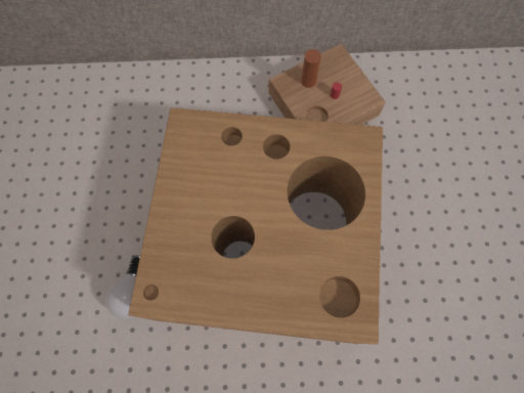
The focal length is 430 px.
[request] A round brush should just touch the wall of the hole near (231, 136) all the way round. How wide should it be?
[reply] 0.014 m
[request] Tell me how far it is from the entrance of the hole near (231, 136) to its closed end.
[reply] 0.011 m
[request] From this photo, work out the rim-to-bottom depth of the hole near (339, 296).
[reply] 0.013 m
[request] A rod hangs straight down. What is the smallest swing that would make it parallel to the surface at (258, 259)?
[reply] 90°
